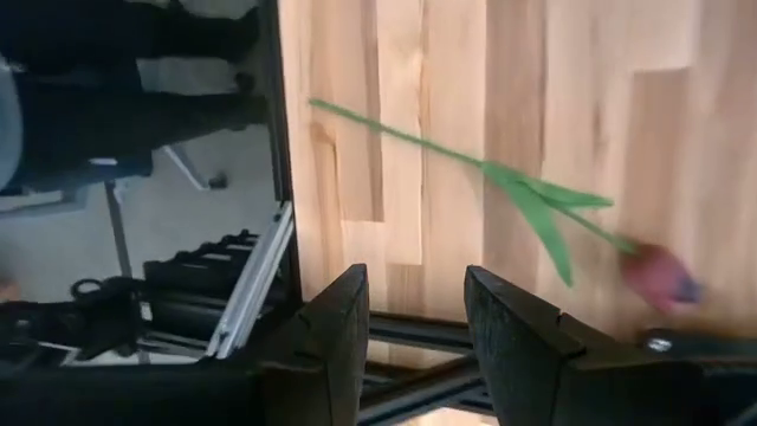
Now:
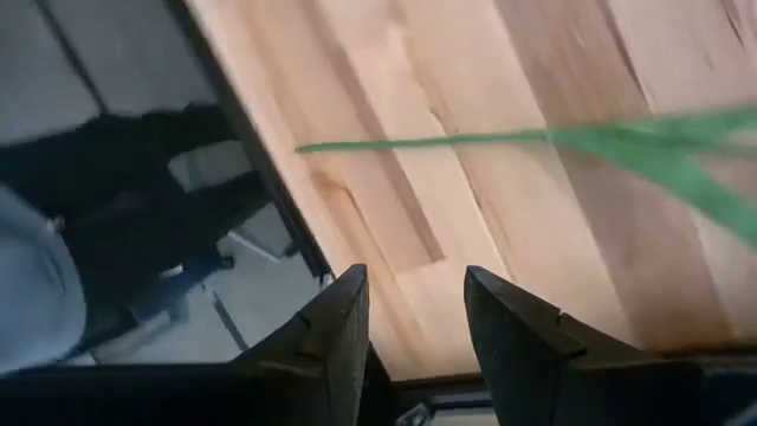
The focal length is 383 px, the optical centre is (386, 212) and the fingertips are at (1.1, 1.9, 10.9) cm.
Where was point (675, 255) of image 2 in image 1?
[523, 269]
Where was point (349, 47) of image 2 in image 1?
[380, 45]
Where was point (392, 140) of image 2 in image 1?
[383, 124]
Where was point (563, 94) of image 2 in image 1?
[500, 144]
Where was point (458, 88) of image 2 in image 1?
[441, 112]
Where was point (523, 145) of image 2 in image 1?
[465, 165]
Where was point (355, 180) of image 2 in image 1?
[343, 142]
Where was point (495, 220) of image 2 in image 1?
[427, 208]
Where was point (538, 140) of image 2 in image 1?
[475, 166]
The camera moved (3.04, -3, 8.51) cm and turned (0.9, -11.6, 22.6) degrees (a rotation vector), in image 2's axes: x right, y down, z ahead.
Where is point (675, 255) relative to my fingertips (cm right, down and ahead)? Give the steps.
Same point in image 1: (523, 269)
Lens distortion: small
With the camera's turn undone = (523, 269) rotated by (-0.9, 11.6, -22.6) degrees = (632, 202)
Parallax in y = 202 − 255 = -53 px
Pixels from centre = 202 − 212 = -10 px
Depth = (focal length × move down − pixels from centre × move ahead) ÷ parallax = (383 × (-3) − (-10) × 8.51) ÷ (-53) = (-1149 − (-85.1)) ÷ (-53) = -1063.9 ÷ (-53) = 20.1 cm
Right of the camera ≈ 15.4 cm
Down from the camera ≈ 2.2 cm
From the fingertips = (right, down, depth) − fingertips = (15.4, 2.2, 20.1) − (1.1, 1.9, 10.9) = (14.3, 0.3, 9.2) cm
Would closing now pinch that exact spot? no
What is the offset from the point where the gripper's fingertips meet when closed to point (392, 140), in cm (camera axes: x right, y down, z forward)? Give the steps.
Same point in image 1: (383, 124)
Lens distortion: small
With the camera's turn undone = (383, 124) rotated by (-0.9, 11.6, -22.6) degrees = (426, 122)
Parallax in x = 426 − 392 = 34 px
Pixels from centre = 426 − 386 = 40 px
Depth = (focal length × move right − pixels from centre × move ahead) ÷ parallax = (383 × 3.04 − 40 × 8.51) ÷ 34 = (1164.32 − 340.4) ÷ 34 = 823.92 ÷ 34 = 24.2 cm
Right of the camera = (x − centre x) × depth ÷ focal length = (392 − 386) × 24.2 ÷ 383 = 0.4 cm
Down from the camera = (y − centre y) × depth ÷ focal length = (140 − 212) × 24.2 ÷ 383 = -4.5 cm
From the fingertips = (right, down, depth) − fingertips = (0.4, -4.5, 24.2) − (1.1, 1.9, 10.9) = (-0.7, -6.4, 13.3) cm
Would closing now pinch that exact spot? no
